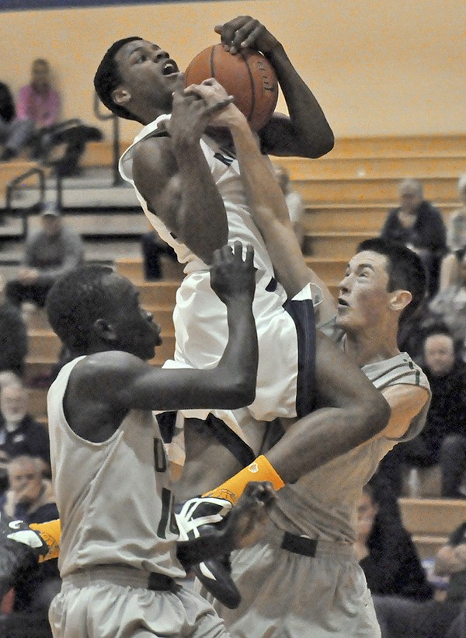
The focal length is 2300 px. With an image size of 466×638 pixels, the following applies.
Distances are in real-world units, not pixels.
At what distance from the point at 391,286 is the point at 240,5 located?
12574 mm

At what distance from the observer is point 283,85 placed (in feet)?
21.7

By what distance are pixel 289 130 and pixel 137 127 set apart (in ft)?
41.5

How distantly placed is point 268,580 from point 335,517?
0.27 m

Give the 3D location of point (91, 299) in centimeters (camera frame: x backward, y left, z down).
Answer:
(-534, 33, -5)

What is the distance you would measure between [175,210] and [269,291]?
19.5 inches

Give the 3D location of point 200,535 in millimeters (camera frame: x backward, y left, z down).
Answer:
(-5557, 78, 524)

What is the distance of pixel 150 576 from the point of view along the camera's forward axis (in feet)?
17.2

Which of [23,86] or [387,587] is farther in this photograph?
[23,86]

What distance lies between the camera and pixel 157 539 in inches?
205

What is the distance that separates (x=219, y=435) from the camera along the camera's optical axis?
6.35 metres

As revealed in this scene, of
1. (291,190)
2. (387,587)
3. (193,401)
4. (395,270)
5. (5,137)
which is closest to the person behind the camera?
(193,401)

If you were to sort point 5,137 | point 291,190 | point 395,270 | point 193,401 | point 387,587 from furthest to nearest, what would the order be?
point 5,137 → point 291,190 → point 387,587 → point 395,270 → point 193,401

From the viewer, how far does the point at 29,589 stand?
32.6ft

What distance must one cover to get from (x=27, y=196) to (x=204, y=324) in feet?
43.6

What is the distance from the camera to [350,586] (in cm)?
666

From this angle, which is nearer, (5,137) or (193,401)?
(193,401)

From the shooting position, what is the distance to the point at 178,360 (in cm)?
642

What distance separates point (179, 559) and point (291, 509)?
3.56 ft

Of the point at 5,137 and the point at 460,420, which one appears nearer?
the point at 460,420

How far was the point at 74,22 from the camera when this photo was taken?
20.2 meters

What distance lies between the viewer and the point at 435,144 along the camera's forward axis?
18.2 m

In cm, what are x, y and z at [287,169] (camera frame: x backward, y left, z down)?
(-1794, -43, -117)
